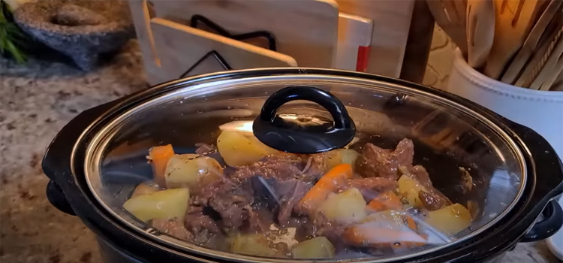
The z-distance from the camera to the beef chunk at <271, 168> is 64.1cm.
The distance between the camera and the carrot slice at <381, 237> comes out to 57.0cm.
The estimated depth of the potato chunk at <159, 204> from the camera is 60.6cm.
